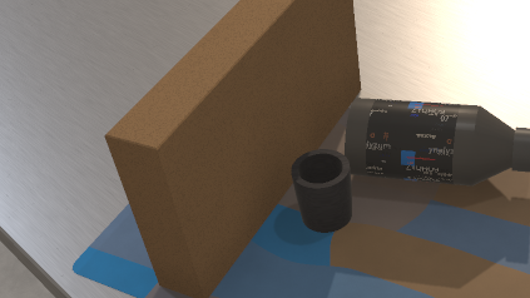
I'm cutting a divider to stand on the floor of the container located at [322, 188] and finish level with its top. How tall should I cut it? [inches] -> about 1.5 inches
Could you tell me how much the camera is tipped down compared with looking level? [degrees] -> about 39°
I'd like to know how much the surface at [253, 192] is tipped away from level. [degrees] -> about 90°
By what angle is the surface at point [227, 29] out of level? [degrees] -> about 0°
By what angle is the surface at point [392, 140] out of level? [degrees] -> about 51°
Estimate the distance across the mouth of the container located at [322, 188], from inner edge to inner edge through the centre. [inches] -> about 1.2 inches
